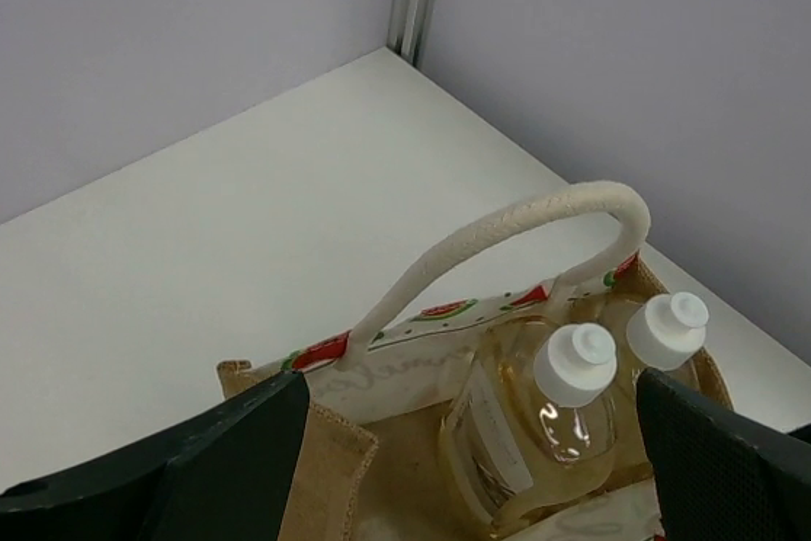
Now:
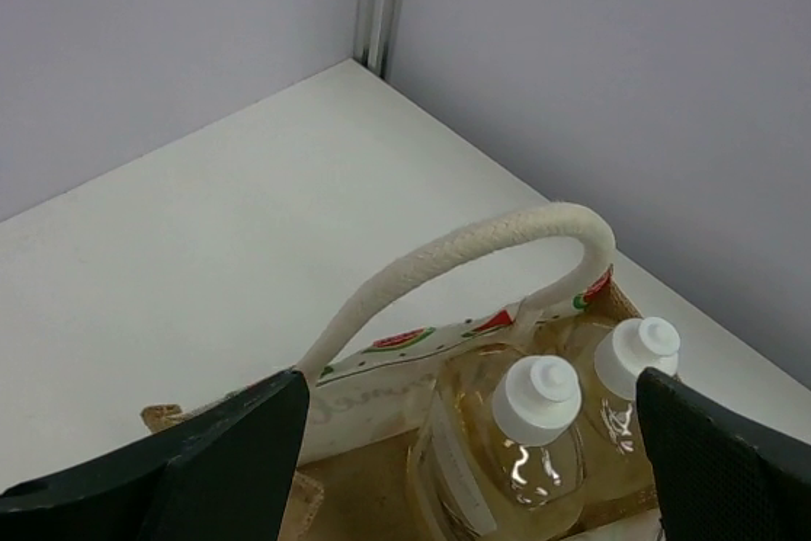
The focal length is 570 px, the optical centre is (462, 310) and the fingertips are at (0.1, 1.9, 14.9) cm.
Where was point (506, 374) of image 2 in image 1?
[547, 340]
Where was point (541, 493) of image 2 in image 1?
[572, 454]
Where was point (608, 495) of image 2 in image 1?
[633, 459]
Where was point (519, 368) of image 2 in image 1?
[561, 334]
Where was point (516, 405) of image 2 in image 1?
[558, 367]
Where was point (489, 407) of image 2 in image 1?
[530, 372]
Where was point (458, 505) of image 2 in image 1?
[494, 465]
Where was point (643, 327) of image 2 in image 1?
[674, 301]
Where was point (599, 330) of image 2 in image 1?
[630, 306]
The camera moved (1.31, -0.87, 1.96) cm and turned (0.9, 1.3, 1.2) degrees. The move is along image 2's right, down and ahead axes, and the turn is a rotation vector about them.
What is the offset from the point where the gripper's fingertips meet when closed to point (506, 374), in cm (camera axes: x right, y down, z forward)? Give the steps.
Same point in image 1: (547, 340)
Lens distortion: small
With the camera's turn undone = (547, 340) rotated by (-0.9, -1.3, -1.2) degrees = (535, 347)
Parallax in x = 535 - 506 = 29 px
Pixels from centre = 535 - 462 = 73 px
Depth = (focal length * move right - pixels from centre * move ahead) / parallax = (570 * 1.31 - 73 * 1.96) / 29 = (746.7 - 143.08) / 29 = 603.62 / 29 = 20.8 cm
Right of the camera = (x - centre x) * depth / focal length = (506 - 462) * 20.8 / 570 = 1.6 cm
Down from the camera = (y - centre y) * depth / focal length = (374 - 310) * 20.8 / 570 = 2.3 cm
Offset = (right, down, depth) - fingertips = (1.6, 2.3, 20.8) - (0.1, 1.9, 14.9) = (1.5, 0.4, 5.9) cm
Would closing now pinch that exact spot? no
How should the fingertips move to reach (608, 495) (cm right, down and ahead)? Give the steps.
Same point in image 1: (633, 459)
Lens distortion: small
With the camera's turn undone = (633, 459) rotated by (-0.9, -1.3, -1.2) degrees = (623, 464)
Parallax in y = 464 - 495 = -31 px
Pixels from centre = 464 - 310 = 154 px
Depth = (focal length * move down - pixels from centre * move ahead) / parallax = (570 * (-0.87) - 154 * 1.96) / (-31) = (-495.9 - 301.84) / (-31) = -797.74 / (-31) = 25.7 cm
Right of the camera = (x - centre x) * depth / focal length = (608 - 462) * 25.7 / 570 = 6.6 cm
Down from the camera = (y - centre y) * depth / focal length = (495 - 310) * 25.7 / 570 = 8.3 cm
Offset = (right, down, depth) - fingertips = (6.6, 8.3, 25.7) - (0.1, 1.9, 14.9) = (6.5, 6.4, 10.8) cm
Would closing now pinch that exact spot? no
